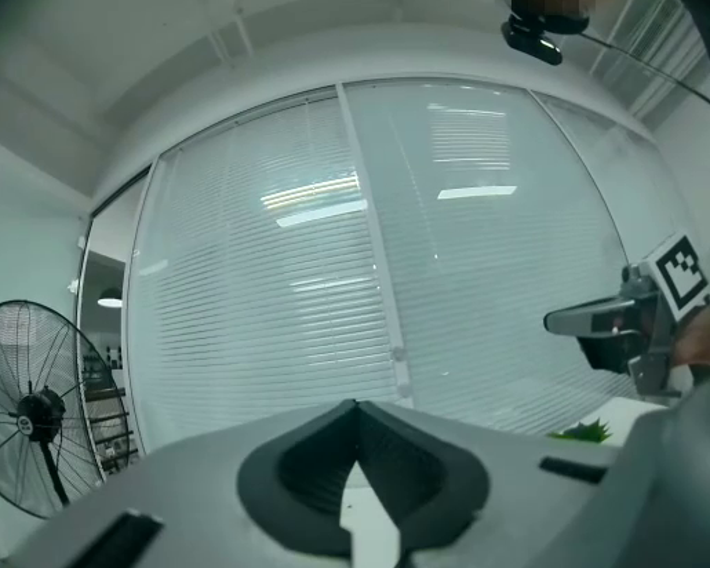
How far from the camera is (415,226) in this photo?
0.60 m

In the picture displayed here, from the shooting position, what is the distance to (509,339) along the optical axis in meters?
0.49

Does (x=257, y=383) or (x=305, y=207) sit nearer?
(x=257, y=383)

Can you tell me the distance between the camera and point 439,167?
2.137 feet

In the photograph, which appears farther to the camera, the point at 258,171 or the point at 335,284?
the point at 258,171

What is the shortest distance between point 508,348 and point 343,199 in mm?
673

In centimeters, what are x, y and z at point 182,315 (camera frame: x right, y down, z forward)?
(-61.0, 10.1, 61.2)

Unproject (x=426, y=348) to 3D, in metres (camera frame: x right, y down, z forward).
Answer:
(0.190, 0.170, 0.517)

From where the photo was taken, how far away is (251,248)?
0.64 metres

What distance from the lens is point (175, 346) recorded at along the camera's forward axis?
58.6cm

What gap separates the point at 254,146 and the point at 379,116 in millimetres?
544

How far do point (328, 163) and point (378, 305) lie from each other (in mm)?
541

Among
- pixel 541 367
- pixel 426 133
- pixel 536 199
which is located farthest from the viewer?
pixel 426 133

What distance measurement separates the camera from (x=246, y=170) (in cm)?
74.0

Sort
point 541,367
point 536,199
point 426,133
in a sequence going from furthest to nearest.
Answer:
point 426,133
point 536,199
point 541,367

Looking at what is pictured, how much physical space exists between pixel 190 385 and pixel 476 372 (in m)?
0.89

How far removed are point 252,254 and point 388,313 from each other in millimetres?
465

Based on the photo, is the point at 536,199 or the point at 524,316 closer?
the point at 524,316

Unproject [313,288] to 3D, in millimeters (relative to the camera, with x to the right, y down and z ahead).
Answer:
(-119, 13, 590)

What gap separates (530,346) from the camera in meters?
0.48

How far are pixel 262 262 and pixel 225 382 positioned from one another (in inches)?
15.53

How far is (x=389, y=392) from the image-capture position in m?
0.50

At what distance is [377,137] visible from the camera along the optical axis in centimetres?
70.7
